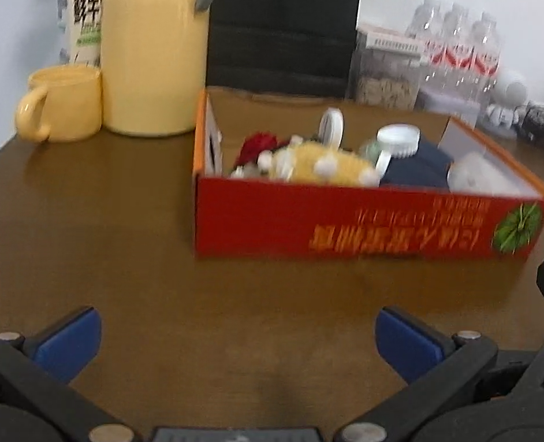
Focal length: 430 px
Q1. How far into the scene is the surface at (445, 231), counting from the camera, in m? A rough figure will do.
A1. 0.34m

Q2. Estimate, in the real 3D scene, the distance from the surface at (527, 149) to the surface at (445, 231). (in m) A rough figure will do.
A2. 0.52m

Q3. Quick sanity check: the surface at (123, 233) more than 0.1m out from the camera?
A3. yes

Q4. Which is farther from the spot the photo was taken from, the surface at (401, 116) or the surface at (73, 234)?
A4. the surface at (401, 116)

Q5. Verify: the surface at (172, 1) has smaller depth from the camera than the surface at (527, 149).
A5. yes

